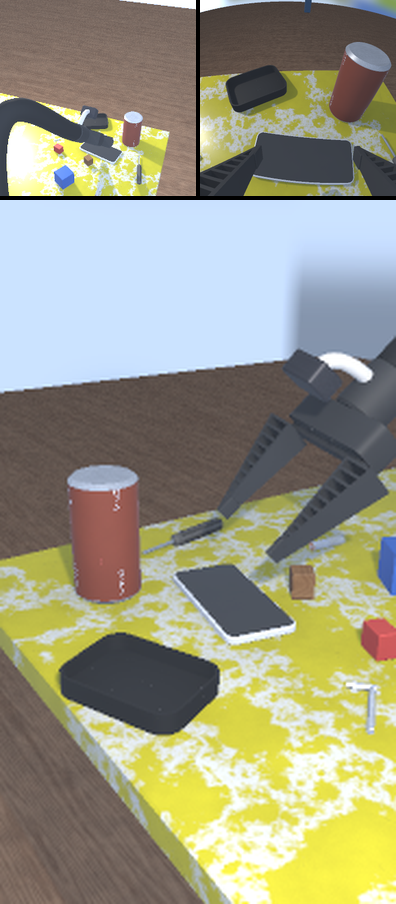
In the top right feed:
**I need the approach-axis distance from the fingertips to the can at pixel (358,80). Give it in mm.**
47 mm

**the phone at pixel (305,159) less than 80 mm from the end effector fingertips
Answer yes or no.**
Yes

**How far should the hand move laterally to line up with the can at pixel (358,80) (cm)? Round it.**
6 cm to the right

